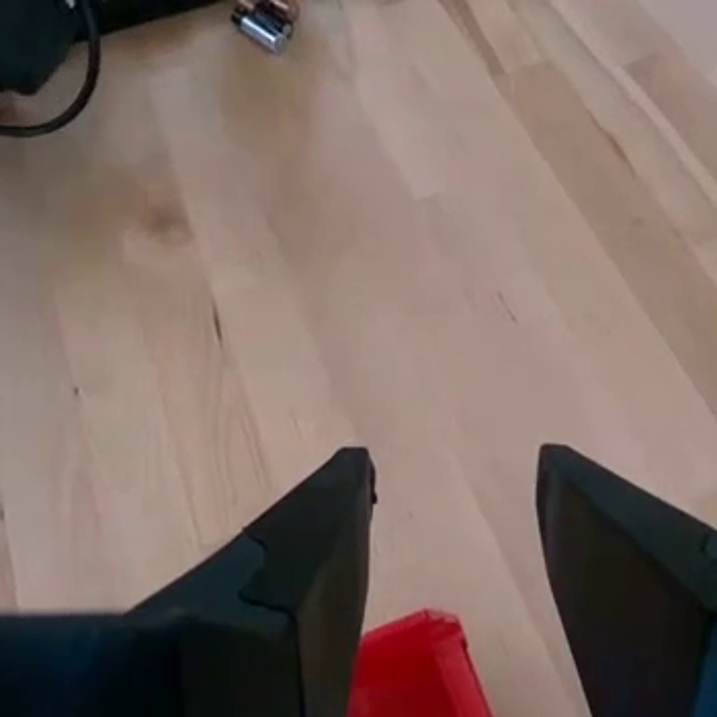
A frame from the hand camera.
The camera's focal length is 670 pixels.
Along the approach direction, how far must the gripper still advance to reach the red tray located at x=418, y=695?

Approx. 14 cm.

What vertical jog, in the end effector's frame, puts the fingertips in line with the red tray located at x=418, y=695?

Down 19 cm.

